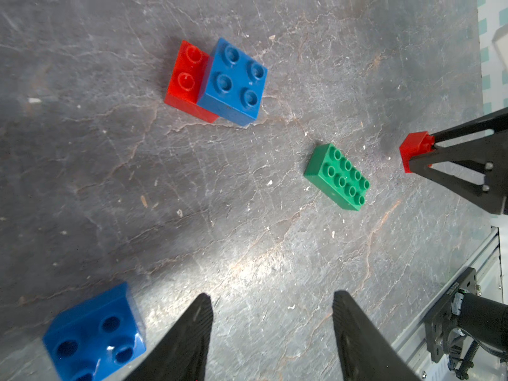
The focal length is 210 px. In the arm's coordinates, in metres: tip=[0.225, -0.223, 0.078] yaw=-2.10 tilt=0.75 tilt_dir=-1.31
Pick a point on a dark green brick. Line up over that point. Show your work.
Dark green brick: pixel (330, 172)
Where the gripper would land: (218, 265)
Error right in the image ≈ 0.093 m
Error up in the image ≈ 0.065 m
Image right, in the arm's axes = (cos(yaw), sin(yaw)) = (cos(-2.10), sin(-2.10)) = (-0.505, -0.863)
Image up, in the arm's axes = (-sin(yaw), cos(yaw)) = (0.863, -0.505)
Move = error right × image right + error up × image up = 0.093 × (-0.505, -0.863) + 0.065 × (0.863, -0.505) = (0.009, -0.113) m
Target = tip + move = (0.225, -0.223) + (0.009, -0.113) = (0.234, -0.336) m
Length of the move = √(0.009² + (-0.113)²) = 0.113 m
Lined up before moving (within 0.02 m)? 0.113 ≥ 0.02, so no
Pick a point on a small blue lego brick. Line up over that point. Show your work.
Small blue lego brick: pixel (94, 337)
Where the gripper would land: (218, 265)
Error right in the image ≈ -0.067 m
Error up in the image ≈ -0.015 m
Image right, in the arm's axes = (cos(yaw), sin(yaw)) = (cos(-2.10), sin(-2.10)) = (-0.505, -0.863)
Image up, in the arm's axes = (-sin(yaw), cos(yaw)) = (0.863, -0.505)
Move = error right × image right + error up × image up = -0.067 × (-0.505, -0.863) + (-0.015) × (0.863, -0.505) = (0.021, 0.065) m
Target = tip + move = (0.225, -0.223) + (0.021, 0.065) = (0.246, -0.158) m
Length of the move = √(0.021² + 0.065²) = 0.068 m
Lined up before moving (within 0.02 m)? 0.068 ≥ 0.02, so no
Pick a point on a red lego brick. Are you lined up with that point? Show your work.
Red lego brick: pixel (417, 144)
Where the gripper would land: (218, 265)
Error right in the image ≈ 0.196 m
Error up in the image ≈ 0.094 m
Image right, in the arm's axes = (cos(yaw), sin(yaw)) = (cos(-2.10), sin(-2.10)) = (-0.505, -0.863)
Image up, in the arm's axes = (-sin(yaw), cos(yaw)) = (0.863, -0.505)
Move = error right × image right + error up × image up = 0.196 × (-0.505, -0.863) + 0.094 × (0.863, -0.505) = (-0.018, -0.217) m
Target = tip + move = (0.225, -0.223) + (-0.018, -0.217) = (0.207, -0.440) m
Length of the move = √((-0.018)² + (-0.217)²) = 0.218 m
Lined up (within 0.02 m)? 0.218 ≥ 0.02, so no
